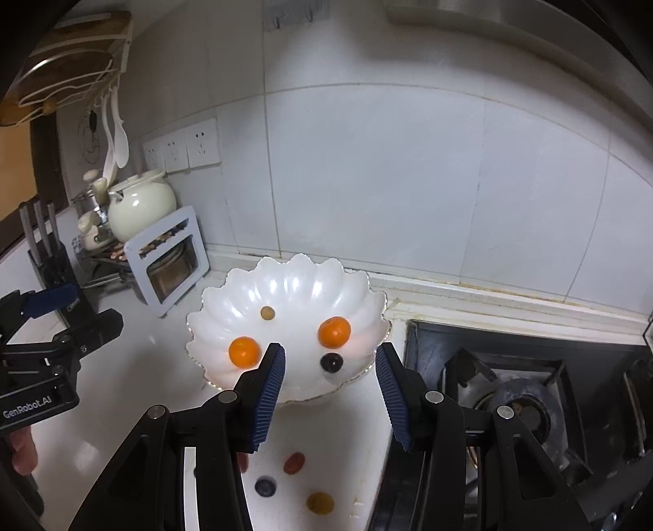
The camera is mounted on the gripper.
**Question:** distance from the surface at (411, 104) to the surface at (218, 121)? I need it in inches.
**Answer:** 12.9 in.

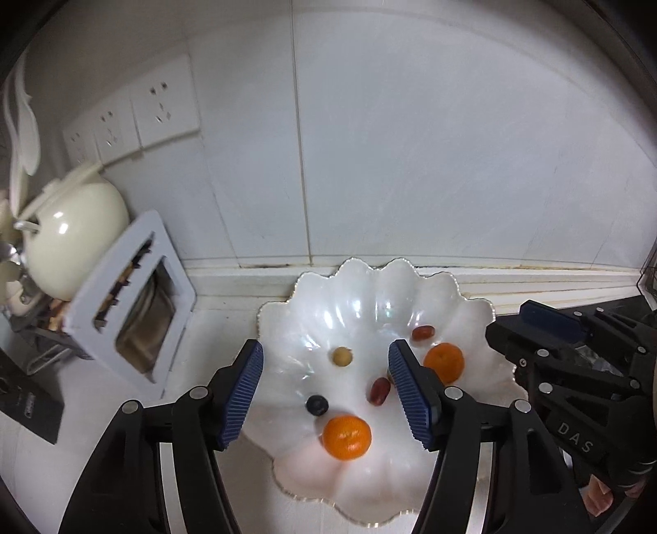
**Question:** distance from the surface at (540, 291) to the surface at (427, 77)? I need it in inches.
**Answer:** 16.0 in.

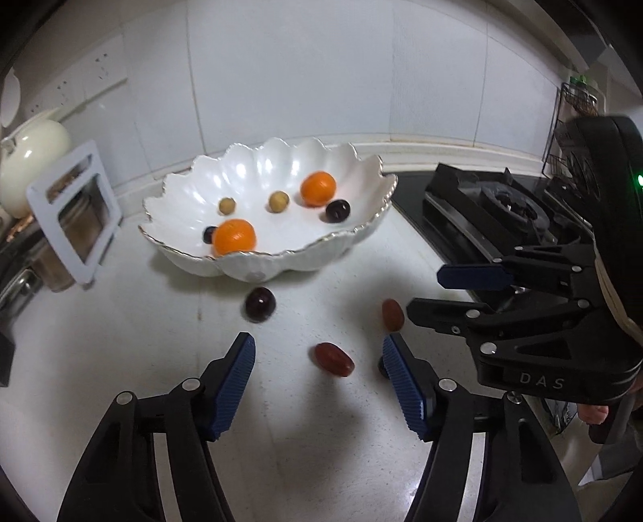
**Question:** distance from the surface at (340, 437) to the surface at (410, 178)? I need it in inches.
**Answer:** 15.6 in.

